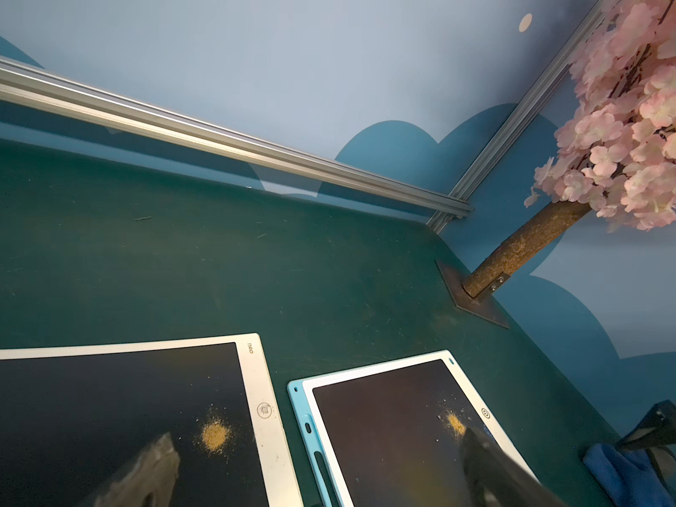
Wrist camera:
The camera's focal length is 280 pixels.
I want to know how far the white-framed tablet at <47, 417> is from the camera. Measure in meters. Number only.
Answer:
0.163
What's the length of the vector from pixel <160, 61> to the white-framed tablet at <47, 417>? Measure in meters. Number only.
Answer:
0.362
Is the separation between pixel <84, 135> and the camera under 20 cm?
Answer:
No
